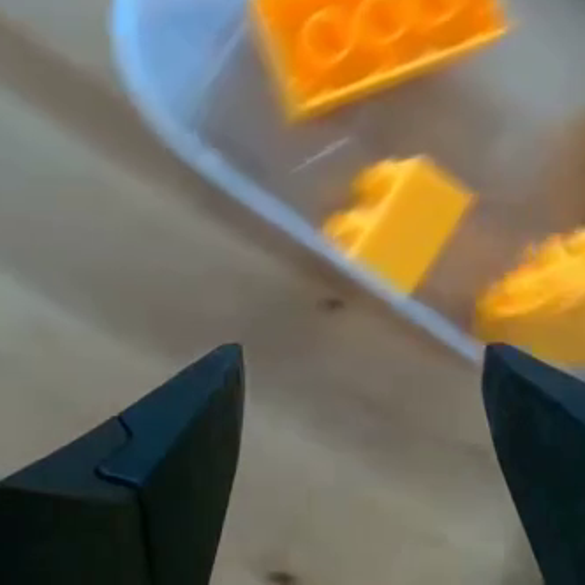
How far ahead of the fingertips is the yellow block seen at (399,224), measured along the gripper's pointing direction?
4.6 centimetres.
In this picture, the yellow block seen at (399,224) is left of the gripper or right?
Right.
